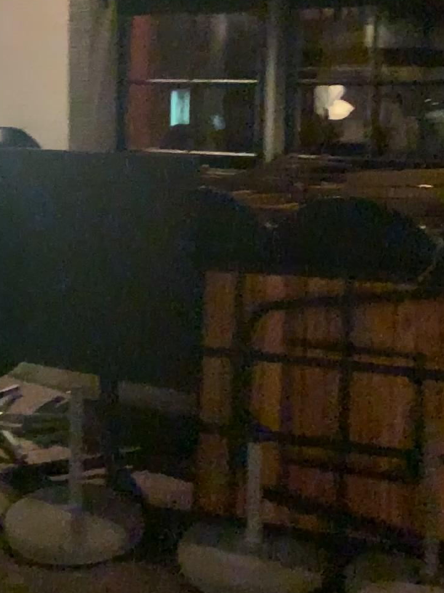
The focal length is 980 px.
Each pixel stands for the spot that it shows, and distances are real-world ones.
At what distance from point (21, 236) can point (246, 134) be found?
120cm

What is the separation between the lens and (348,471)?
2.99 meters

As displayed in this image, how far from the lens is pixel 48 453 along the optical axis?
3.65 meters

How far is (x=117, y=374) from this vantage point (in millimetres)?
3462

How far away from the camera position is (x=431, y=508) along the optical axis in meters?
2.92

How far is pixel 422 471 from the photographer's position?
292 cm

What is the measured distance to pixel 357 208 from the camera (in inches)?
122

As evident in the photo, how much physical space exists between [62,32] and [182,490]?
203 cm

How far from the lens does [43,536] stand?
3.00 m

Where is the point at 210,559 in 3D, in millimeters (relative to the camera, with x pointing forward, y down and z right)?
(2907, 745, -38)

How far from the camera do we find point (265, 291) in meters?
3.03

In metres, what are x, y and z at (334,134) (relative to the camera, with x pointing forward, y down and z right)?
(4.08, -0.67, 0.47)

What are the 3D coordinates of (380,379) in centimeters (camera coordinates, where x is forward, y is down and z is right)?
(294, 24, 46)

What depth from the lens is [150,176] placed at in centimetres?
322
